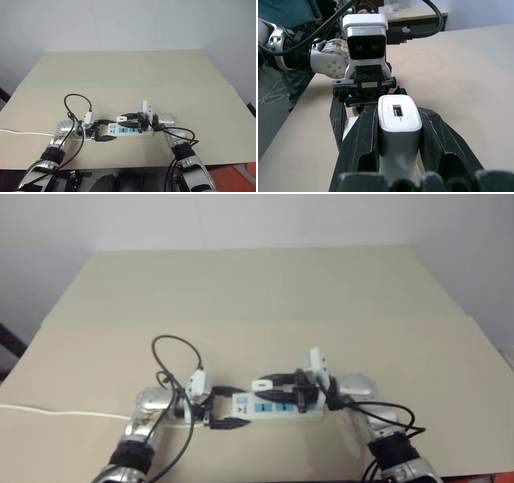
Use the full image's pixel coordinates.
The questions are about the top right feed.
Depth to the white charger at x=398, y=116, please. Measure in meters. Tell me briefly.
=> The distance between the lens and the white charger at x=398, y=116 is 0.082m.
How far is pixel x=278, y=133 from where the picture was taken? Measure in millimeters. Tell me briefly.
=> Pixel x=278, y=133 lies at roughly 212mm from the camera.
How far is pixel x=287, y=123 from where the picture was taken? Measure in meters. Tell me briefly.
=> Pixel x=287, y=123 is at a depth of 0.226m.
